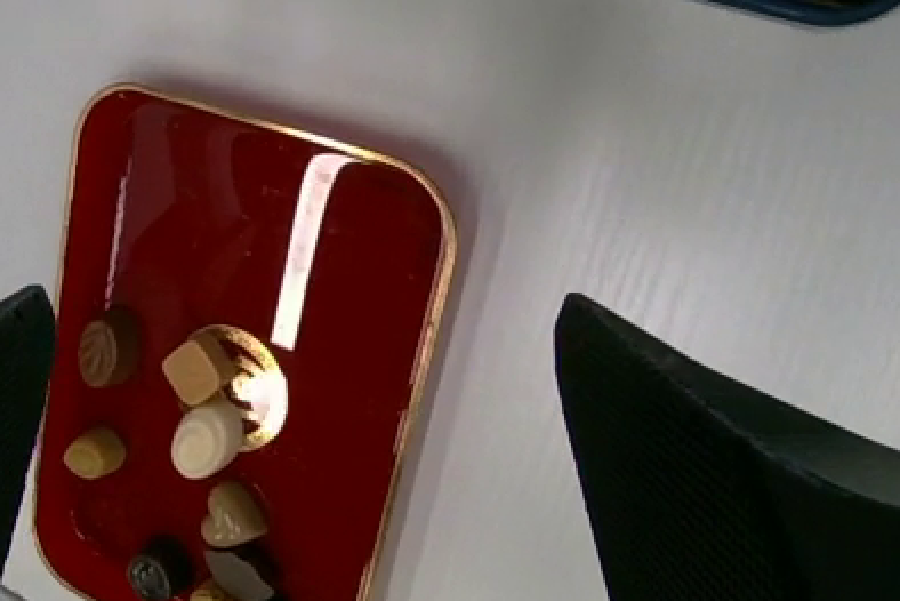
(1) fingers to the tray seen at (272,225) how far
Answer in inches. Round it. Just the number.
Solution: 8
